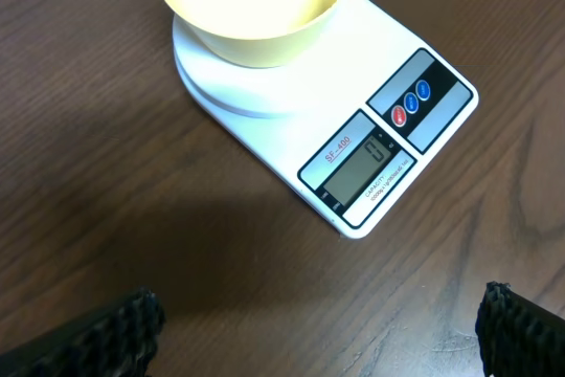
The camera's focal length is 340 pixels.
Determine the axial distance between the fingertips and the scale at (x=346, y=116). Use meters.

0.166m

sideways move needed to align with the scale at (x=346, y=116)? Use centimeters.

1.7cm right

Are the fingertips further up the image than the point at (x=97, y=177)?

no

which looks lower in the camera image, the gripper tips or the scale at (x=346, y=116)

the gripper tips

